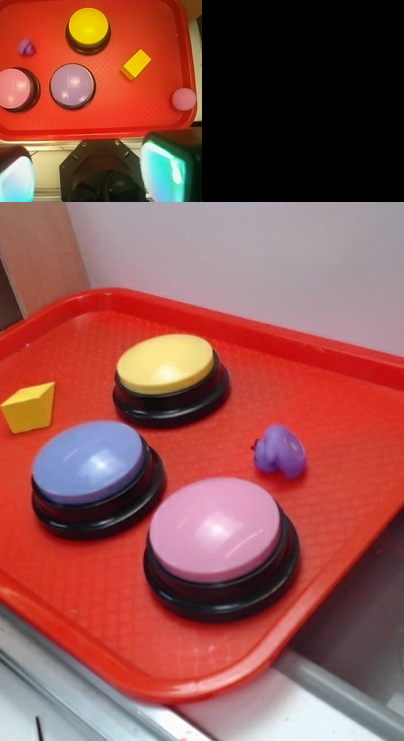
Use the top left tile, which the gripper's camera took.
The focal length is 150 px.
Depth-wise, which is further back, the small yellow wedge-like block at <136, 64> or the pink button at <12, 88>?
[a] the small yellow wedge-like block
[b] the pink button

a

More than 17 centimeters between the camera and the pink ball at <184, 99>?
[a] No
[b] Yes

b

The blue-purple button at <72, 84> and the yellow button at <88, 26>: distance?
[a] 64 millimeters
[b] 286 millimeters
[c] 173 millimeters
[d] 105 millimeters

d

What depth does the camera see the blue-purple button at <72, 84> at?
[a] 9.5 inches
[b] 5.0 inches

a

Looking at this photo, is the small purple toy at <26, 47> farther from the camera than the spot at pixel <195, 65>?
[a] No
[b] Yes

a

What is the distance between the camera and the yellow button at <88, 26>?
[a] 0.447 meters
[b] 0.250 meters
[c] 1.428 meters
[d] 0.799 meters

b

